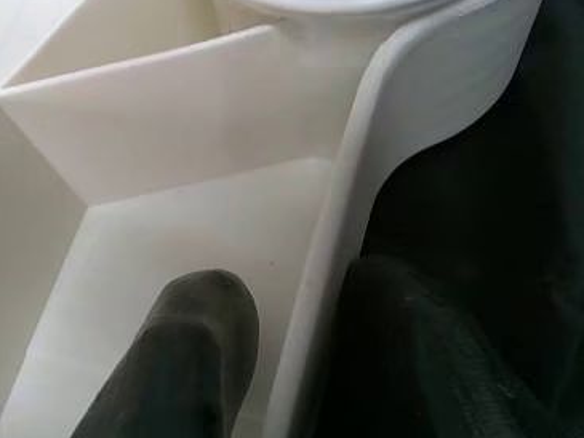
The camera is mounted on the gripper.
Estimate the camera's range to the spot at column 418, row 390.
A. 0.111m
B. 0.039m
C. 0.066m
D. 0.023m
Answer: C.
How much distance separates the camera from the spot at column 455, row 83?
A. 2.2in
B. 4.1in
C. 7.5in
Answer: B.
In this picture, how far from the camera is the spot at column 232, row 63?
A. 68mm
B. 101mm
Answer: B.
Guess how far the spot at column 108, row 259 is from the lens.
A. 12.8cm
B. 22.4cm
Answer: A.
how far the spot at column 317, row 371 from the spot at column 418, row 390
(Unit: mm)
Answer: 17mm
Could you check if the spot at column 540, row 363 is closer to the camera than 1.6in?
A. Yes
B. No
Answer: B.
